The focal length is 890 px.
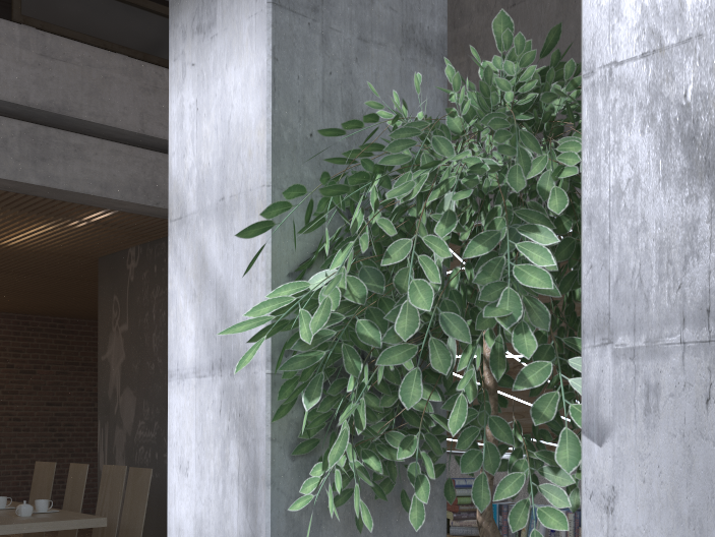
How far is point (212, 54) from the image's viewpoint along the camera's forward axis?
2021mm

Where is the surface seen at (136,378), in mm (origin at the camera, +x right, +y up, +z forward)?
(-2171, -1090, 8885)

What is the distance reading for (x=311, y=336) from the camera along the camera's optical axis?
142 cm

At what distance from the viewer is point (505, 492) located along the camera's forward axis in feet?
4.37

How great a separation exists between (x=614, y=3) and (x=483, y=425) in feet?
1.98

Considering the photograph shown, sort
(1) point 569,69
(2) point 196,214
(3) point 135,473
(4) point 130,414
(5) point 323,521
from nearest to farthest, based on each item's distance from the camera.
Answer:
1. (1) point 569,69
2. (5) point 323,521
3. (2) point 196,214
4. (3) point 135,473
5. (4) point 130,414

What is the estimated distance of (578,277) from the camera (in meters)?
1.44

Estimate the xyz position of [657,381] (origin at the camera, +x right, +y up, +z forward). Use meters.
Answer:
(0.37, -0.14, 1.08)

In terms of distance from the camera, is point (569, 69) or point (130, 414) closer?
point (569, 69)

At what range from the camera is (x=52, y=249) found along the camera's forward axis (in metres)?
9.30

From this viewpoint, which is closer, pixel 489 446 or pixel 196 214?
pixel 489 446

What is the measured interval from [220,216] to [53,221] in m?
6.55

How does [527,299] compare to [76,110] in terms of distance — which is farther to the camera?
[76,110]

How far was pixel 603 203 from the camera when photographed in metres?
1.18

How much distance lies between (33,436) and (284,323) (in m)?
14.0

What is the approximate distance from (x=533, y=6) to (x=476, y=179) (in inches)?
193

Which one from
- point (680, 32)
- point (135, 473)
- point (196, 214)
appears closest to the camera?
point (680, 32)

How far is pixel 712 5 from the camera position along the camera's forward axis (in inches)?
43.4

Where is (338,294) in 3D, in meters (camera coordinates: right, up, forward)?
(-0.03, -0.04, 1.44)

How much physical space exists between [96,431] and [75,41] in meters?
9.20

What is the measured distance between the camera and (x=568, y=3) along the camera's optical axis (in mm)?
5695

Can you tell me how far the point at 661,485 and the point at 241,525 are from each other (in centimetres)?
97

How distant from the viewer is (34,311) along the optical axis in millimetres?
14258
